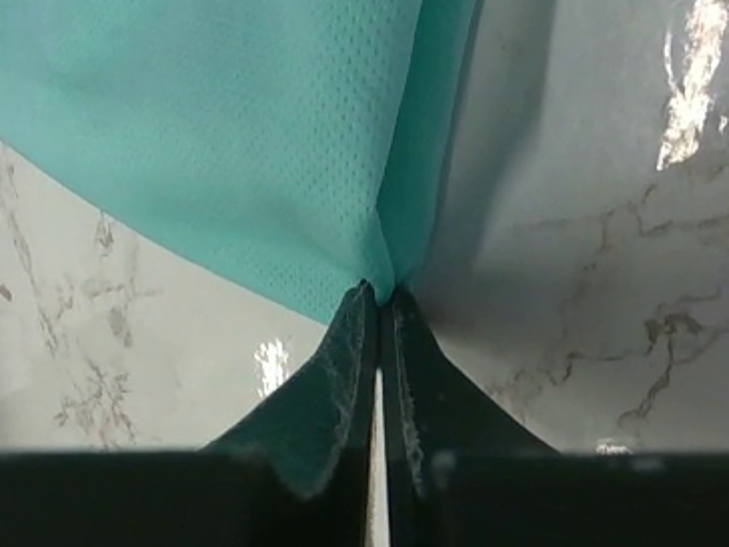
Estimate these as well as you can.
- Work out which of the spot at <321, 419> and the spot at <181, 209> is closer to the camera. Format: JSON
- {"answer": "spot at <321, 419>"}
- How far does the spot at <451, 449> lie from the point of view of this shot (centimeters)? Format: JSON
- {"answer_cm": 7.8}
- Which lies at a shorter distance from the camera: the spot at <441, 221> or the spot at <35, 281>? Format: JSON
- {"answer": "spot at <441, 221>"}
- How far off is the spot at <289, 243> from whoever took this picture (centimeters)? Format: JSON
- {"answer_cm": 15.6}
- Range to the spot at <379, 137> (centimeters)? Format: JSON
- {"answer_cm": 12.3}
